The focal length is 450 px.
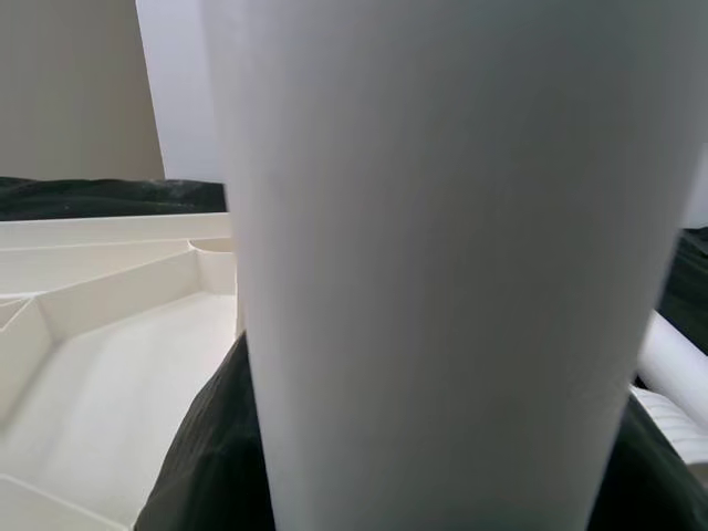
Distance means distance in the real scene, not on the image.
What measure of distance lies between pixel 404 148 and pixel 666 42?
0.025 meters

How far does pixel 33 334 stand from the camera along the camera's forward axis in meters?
0.265

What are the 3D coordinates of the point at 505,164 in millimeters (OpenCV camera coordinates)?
(14, -9, 41)

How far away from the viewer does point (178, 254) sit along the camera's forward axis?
0.316 meters

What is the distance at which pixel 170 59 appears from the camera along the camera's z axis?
0.469 metres

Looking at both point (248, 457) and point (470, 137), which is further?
point (248, 457)

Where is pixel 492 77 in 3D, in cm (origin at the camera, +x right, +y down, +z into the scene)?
(1.2, -1.6, 3.8)

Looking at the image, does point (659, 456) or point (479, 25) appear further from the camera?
point (659, 456)

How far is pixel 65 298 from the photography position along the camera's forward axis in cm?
28.5

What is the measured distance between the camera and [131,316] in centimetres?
29.9

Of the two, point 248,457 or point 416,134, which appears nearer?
point 416,134

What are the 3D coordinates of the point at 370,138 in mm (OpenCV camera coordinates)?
(1, -11, 40)

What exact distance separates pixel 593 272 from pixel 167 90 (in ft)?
1.716

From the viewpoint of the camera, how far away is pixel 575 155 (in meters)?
0.042

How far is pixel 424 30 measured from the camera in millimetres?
37

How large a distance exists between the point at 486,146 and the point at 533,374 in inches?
1.03

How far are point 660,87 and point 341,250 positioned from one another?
0.034 metres

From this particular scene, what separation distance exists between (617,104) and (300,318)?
38 mm

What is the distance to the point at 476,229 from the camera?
0.043 m

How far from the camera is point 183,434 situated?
0.204 feet
